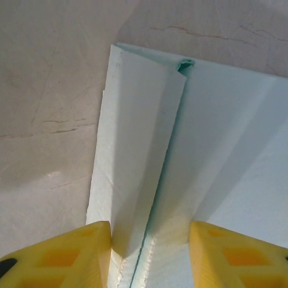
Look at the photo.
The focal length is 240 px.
tcp to the paper box located at (247, 150) along the approach axis, how far
23 mm
sideways and vertical correction to aim the gripper at the paper box located at (247, 150)?
Right 43 mm, up 25 mm
